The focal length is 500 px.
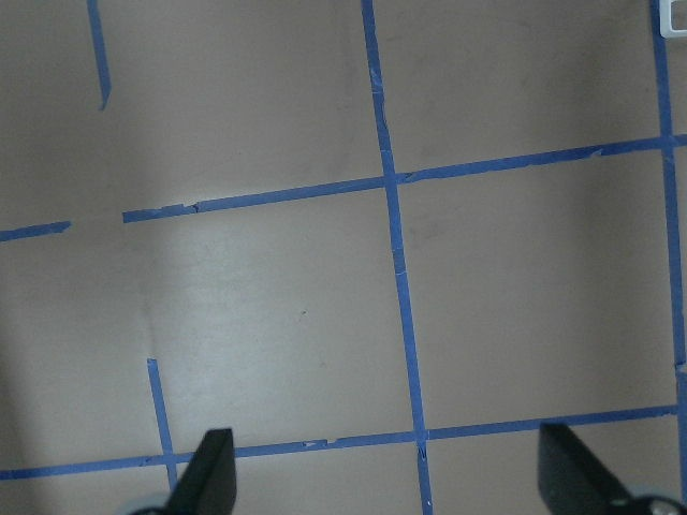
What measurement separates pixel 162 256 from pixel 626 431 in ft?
1.507

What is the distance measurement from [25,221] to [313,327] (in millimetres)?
293

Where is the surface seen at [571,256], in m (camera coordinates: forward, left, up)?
(0.443, -0.200, 0.001)

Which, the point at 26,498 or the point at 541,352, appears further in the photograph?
the point at 26,498

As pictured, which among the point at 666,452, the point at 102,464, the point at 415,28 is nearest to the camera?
the point at 415,28

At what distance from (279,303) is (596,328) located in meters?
0.288

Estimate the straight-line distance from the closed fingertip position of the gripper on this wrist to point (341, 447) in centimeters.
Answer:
34.2

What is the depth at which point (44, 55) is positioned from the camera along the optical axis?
0.454m

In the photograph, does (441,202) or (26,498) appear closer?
(441,202)

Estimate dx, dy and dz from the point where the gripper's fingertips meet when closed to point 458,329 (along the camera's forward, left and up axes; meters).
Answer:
(0.297, -0.092, -0.009)

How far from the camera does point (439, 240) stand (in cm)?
44.9

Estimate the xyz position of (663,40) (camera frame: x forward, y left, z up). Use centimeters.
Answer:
(41.5, -26.7, 18.3)

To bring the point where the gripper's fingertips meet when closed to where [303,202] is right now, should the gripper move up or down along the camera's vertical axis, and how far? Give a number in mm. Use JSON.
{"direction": "up", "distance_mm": 108}

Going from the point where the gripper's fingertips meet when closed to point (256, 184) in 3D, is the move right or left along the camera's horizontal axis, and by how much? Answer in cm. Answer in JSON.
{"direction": "left", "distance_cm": 9.3}

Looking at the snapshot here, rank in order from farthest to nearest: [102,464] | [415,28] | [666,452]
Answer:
[102,464] > [666,452] > [415,28]

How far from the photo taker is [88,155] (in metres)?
0.462

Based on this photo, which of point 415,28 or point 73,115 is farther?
point 73,115

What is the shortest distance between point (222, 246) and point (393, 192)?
16.5cm

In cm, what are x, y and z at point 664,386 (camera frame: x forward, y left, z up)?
(45.0, -28.9, -11.7)

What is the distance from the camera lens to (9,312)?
486 mm

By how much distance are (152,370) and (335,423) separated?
0.601 ft

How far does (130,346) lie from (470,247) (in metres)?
0.335

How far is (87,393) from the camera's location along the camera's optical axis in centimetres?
49.0

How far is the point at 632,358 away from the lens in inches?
17.69

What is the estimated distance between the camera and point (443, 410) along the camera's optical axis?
1.533ft

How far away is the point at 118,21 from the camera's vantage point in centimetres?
44.6

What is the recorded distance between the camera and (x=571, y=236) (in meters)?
0.440
